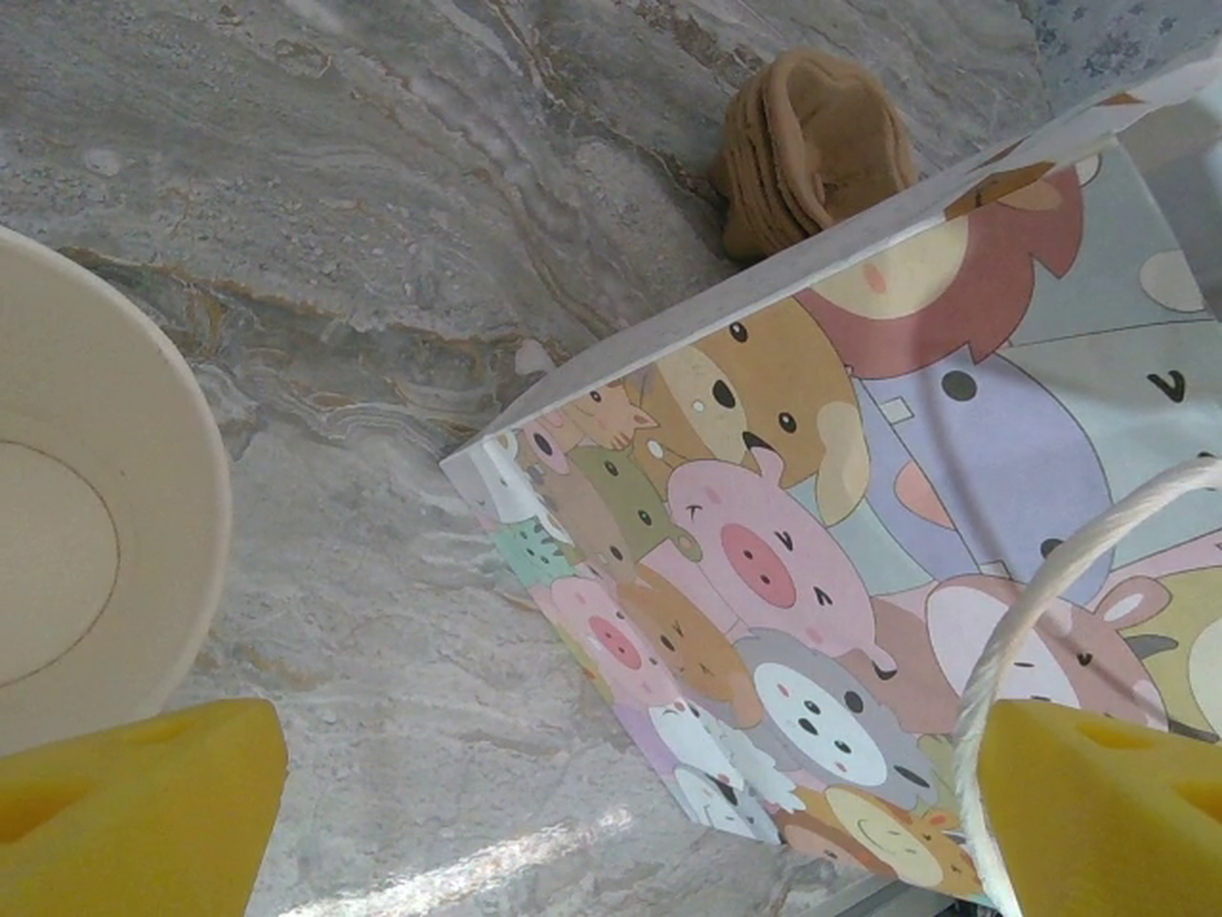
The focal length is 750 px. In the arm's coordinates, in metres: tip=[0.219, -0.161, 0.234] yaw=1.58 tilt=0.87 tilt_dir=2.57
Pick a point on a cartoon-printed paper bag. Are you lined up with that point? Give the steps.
Cartoon-printed paper bag: at (774, 507)
Spot straight below the gripper: (302, 677)
Offset right in the picture ≈ 0.071 m
Offset up in the picture ≈ 0.043 m
Picture right, in the arm's axes = (cos(yaw), sin(yaw)) = (cos(1.58), sin(1.58)) = (-0.009, 1.000)
Picture up, in the arm's axes = (-sin(yaw), cos(yaw)) = (-1.000, -0.009)
Move = offset right × picture right + offset up × picture up = 0.071 × (-0.009, 1.000) + 0.043 × (-1.000, -0.009) = (-0.044, 0.071) m
Goal = tip + move = (0.219, -0.161) + (-0.044, 0.071) = (0.175, -0.090) m
Length of the move = √((-0.044)² + 0.071²) = 0.084 m
Lined up (within 0.02 m)? 0.084 ≥ 0.02, so no
